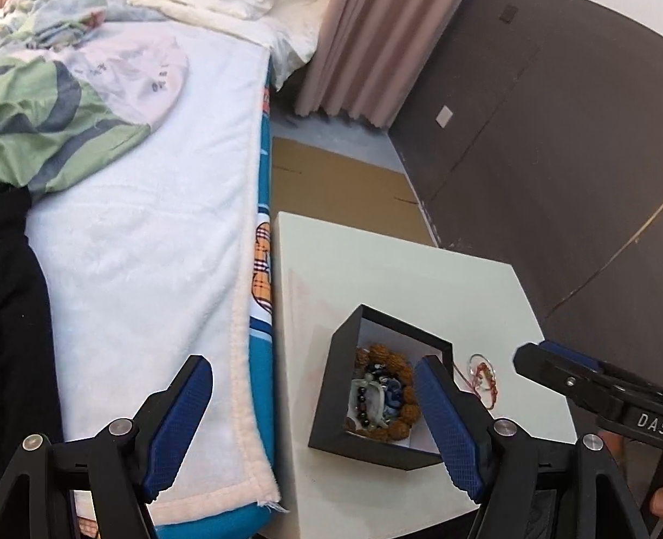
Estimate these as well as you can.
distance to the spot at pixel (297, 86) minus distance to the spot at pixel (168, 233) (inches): 47.0
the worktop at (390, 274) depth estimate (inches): 16.5
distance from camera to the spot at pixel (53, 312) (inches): 8.3
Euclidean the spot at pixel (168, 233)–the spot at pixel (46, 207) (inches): 6.0
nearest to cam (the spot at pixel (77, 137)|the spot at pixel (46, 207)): spot at pixel (46, 207)
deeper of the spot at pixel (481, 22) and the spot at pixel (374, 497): spot at pixel (481, 22)
